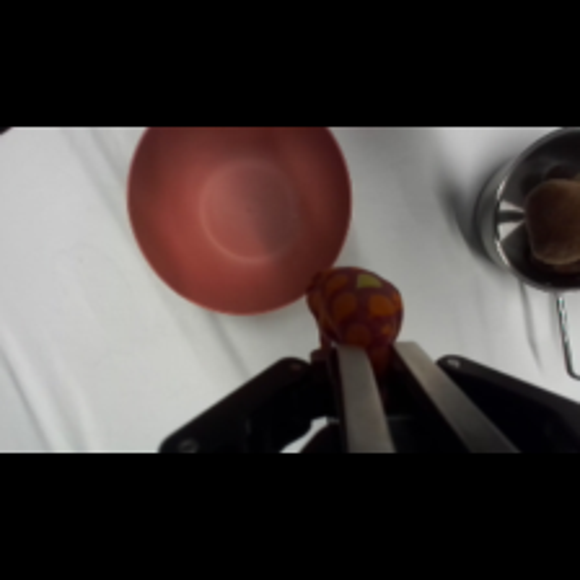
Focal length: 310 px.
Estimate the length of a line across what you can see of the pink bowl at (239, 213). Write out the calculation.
Real span ≈ 17.1 cm
Opposite edges: (130, 221), (348, 221)
Span in the image = 348 - 130 = 218 px
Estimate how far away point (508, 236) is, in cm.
30.4
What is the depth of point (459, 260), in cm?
30.9
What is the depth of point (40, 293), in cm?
31.7
